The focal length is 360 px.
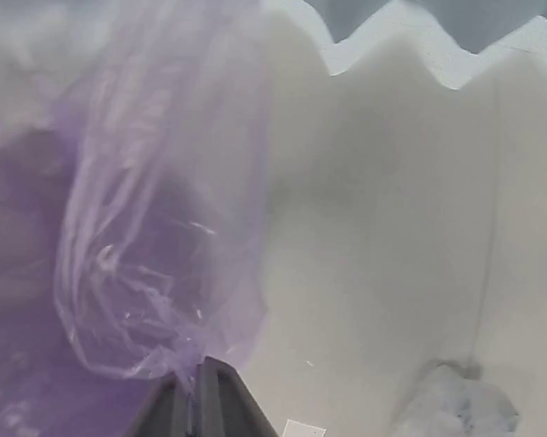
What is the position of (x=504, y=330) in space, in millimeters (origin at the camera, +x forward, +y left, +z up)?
(353, -246, -118)

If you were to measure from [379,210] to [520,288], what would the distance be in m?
0.178

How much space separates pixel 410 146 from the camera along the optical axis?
0.417m

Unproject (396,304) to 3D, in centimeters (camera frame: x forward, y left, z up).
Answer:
(37.5, -12.9, -8.9)

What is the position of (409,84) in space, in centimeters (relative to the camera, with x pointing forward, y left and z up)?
(43.9, -17.8, 16.6)

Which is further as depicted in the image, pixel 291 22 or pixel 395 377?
pixel 291 22

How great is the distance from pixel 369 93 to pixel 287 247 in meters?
0.219

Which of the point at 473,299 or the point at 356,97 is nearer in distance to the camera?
the point at 473,299

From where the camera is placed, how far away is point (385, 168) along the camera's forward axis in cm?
41.3

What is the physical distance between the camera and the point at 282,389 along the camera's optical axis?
36.2cm

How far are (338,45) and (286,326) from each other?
364 millimetres

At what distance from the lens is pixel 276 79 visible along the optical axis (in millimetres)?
457

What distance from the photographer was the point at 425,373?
1.152ft

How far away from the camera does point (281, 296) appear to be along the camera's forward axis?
388 millimetres

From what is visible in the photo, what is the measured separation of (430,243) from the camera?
15.24 inches

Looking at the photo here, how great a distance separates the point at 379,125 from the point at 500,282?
222 mm

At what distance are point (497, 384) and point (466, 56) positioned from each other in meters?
0.396

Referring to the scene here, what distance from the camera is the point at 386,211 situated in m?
0.401

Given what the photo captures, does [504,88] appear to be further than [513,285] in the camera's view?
Yes

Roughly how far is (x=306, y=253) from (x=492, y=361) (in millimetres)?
229

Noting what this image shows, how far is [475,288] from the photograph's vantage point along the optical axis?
36.9 centimetres
